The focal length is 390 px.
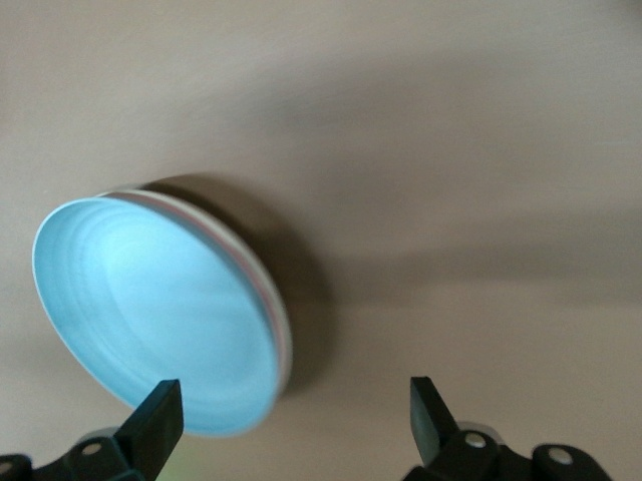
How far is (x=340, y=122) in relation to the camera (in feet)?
0.69

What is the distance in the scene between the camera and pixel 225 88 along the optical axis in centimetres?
22.6

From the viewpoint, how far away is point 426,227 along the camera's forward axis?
0.22 meters

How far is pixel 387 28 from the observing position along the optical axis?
0.605 ft

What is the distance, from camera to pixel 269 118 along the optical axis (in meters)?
0.22

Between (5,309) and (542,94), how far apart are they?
521 mm

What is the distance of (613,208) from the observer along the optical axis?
18.3cm

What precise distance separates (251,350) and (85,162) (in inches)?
7.41

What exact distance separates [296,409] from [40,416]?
1.240 ft

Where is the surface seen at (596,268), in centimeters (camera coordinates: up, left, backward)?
(-1.3, -13.9, -19.6)

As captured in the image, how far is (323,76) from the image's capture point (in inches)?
8.04

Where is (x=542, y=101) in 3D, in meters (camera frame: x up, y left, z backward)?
(0.064, -0.099, -0.175)

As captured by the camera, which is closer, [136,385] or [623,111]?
[623,111]

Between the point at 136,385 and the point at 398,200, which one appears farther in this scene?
the point at 136,385

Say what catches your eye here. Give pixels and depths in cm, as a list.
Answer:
- beige plate [284, 341]: 24.5 cm
- pink plate [263, 285]: 23.3 cm

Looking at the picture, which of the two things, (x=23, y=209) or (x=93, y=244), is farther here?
(x=23, y=209)

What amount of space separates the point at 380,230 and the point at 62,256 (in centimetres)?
22.9

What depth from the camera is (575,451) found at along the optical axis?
95mm
